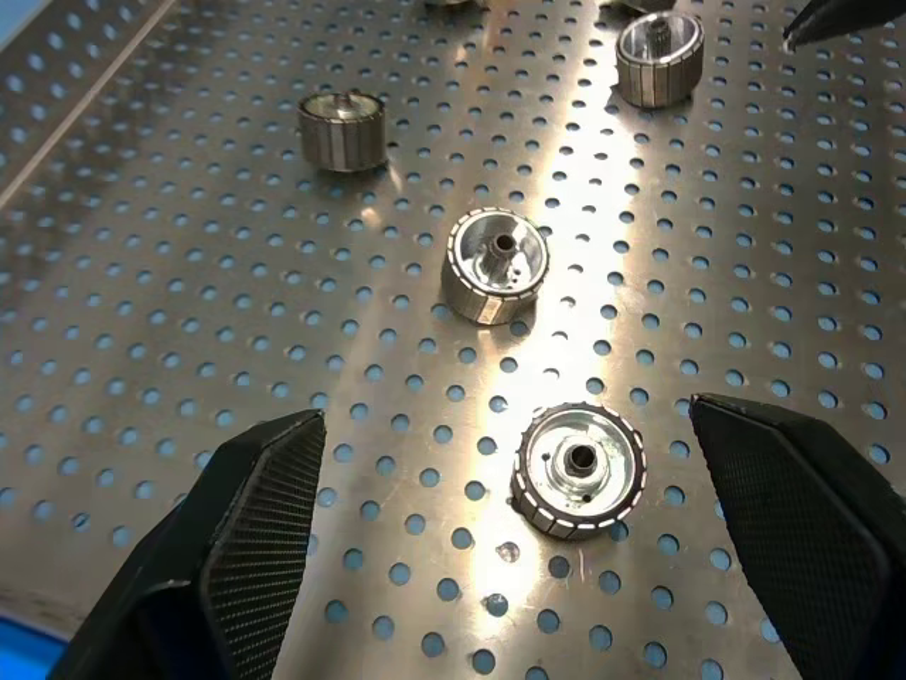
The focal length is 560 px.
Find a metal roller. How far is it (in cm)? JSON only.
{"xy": [661, 46], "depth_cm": 27.8}
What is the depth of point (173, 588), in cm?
5.9
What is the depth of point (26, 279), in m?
0.242
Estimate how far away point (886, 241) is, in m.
0.240
